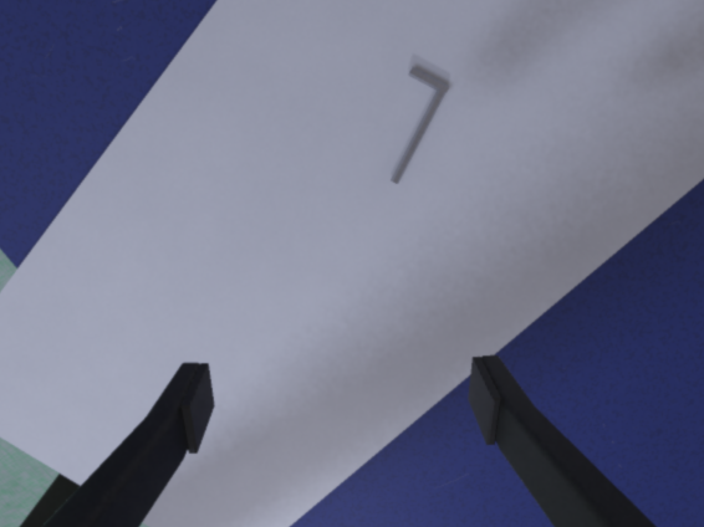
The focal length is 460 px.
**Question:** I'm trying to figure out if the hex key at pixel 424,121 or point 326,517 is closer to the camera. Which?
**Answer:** The hex key at pixel 424,121

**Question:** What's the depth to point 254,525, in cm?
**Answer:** 37.1 cm

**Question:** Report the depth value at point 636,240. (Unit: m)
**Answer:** 0.289 m

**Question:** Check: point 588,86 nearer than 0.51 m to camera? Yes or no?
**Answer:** Yes

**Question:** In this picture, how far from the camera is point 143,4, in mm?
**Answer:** 240 mm

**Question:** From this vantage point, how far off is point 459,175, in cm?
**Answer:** 27.2 cm

